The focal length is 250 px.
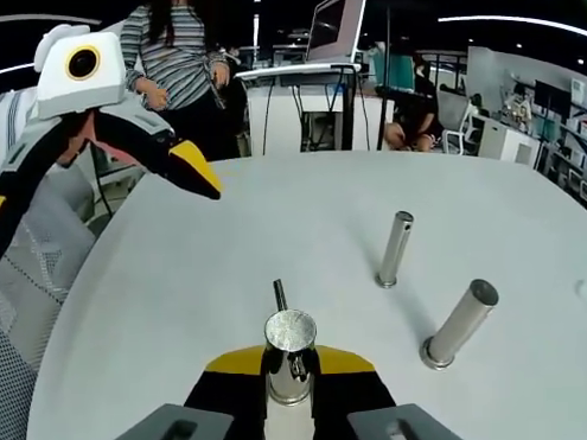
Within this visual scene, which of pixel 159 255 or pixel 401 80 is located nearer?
pixel 159 255

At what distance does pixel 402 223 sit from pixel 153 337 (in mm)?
189

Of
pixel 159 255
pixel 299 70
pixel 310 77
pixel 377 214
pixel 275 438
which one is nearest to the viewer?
pixel 275 438

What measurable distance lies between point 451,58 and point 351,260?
239.48 inches

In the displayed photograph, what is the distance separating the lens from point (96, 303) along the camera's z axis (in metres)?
0.16

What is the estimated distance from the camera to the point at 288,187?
0.34 metres

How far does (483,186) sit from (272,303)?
44.9 centimetres

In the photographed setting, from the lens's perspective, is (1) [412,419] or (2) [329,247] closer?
(1) [412,419]

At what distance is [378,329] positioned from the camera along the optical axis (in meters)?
0.15

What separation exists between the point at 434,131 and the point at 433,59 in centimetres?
361.7

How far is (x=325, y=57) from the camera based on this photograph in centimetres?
56.0

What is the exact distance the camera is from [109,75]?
0.414 feet

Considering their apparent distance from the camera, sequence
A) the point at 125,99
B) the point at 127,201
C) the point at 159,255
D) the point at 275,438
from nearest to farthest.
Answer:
1. the point at 275,438
2. the point at 125,99
3. the point at 159,255
4. the point at 127,201

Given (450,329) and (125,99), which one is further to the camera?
(125,99)

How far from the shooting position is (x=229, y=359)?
0.289 feet

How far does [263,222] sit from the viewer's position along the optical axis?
0.874ft

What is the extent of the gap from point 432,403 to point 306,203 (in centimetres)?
24.5

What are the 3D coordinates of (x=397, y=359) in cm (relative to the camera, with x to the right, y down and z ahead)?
(6.8, 8.8, 13.3)

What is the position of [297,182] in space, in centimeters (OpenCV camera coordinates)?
(0.5, -5.4, 35.5)

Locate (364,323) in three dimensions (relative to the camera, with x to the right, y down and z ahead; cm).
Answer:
(5.1, 7.1, 16.0)

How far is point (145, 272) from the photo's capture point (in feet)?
0.65

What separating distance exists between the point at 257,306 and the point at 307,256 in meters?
0.07

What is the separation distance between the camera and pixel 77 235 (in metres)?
0.22
